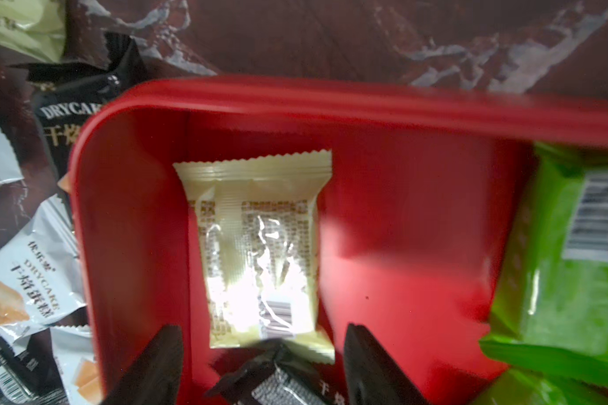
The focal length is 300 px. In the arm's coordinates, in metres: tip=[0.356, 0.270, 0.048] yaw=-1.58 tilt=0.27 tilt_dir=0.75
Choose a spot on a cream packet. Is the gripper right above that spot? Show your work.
Cream packet: at (256, 249)
Where the gripper would land: (272, 297)
Error right in the picture ≈ -0.006 m
Error up in the picture ≈ 0.019 m
Picture right, in the arm's axes = (cos(yaw), sin(yaw)) = (cos(-1.58), sin(-1.58)) = (-0.009, -1.000)
Picture up, in the arm's axes = (-sin(yaw), cos(yaw)) = (1.000, -0.009)
Move = error right × picture right + error up × picture up = -0.006 × (-0.009, -1.000) + 0.019 × (1.000, -0.009) = (0.019, 0.006) m
Target = tip + move = (0.356, 0.270) + (0.019, 0.006) = (0.375, 0.276) m
Distance to move = √(0.019² + 0.006²) = 0.01992 m
Lined up (within 0.02 m)? 0.01992 < 0.02, so yes
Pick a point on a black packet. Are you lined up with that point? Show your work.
Black packet: at (284, 395)
Where the gripper would land: (272, 297)
Error right in the picture ≈ 0.005 m
Error up in the picture ≈ -0.047 m
Picture right, in the arm's axes = (cos(yaw), sin(yaw)) = (cos(-1.58), sin(-1.58)) = (-0.009, -1.000)
Picture up, in the arm's axes = (-sin(yaw), cos(yaw)) = (1.000, -0.009)
Move = error right × picture right + error up × picture up = 0.005 × (-0.009, -1.000) + (-0.047) × (1.000, -0.009) = (-0.047, -0.005) m
Target = tip + move = (0.356, 0.270) + (-0.047, -0.005) = (0.309, 0.265) m
Distance to move = √((-0.047)² + (-0.005)²) = 0.047 m
Lined up (within 0.02 m)? 0.047 ≥ 0.02, so no
